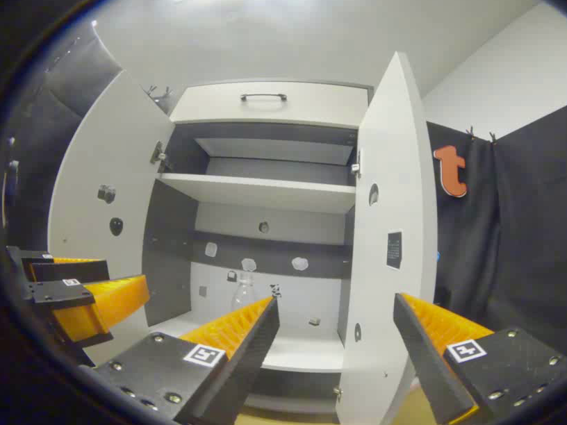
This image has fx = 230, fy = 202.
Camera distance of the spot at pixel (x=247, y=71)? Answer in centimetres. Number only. 157.5
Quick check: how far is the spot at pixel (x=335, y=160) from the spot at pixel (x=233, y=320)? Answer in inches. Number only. 23.0
